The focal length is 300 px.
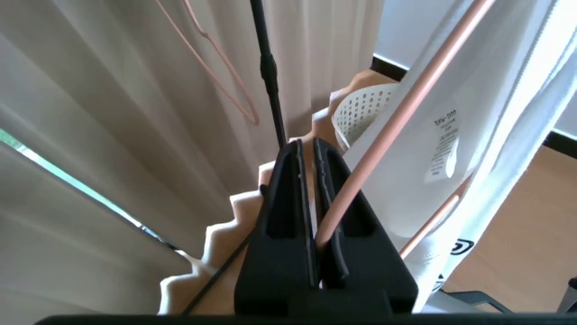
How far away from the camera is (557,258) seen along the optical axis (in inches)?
42.61

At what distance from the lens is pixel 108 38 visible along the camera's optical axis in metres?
0.541

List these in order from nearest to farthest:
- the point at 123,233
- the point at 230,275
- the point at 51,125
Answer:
the point at 51,125
the point at 123,233
the point at 230,275

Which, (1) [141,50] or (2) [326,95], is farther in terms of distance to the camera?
(2) [326,95]

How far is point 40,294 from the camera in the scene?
2.232 feet

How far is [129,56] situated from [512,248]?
1.421 m

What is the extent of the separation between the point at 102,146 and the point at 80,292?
42.9 centimetres

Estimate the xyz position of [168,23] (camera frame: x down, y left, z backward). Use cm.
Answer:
(-29.8, 25.1, -62.3)

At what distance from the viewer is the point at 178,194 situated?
3.188 feet

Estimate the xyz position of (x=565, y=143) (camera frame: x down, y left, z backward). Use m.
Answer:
(-0.088, -1.286, -1.333)

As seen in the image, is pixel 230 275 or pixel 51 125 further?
pixel 230 275

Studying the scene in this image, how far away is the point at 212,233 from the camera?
4.139ft

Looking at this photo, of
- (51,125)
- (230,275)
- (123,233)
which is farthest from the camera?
(230,275)

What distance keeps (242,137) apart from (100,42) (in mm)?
570

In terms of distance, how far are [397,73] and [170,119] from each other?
1.266 m

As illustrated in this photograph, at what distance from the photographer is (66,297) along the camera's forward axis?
74.5cm

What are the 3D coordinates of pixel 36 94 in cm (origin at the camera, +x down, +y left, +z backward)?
(-11.6, 42.1, -49.2)

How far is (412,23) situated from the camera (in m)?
1.345

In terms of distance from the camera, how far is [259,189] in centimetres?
136.4

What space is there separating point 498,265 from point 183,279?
3.995 feet

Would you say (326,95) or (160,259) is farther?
(326,95)

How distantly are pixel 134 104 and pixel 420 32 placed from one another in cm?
128.0

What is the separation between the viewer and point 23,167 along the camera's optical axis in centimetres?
52.7
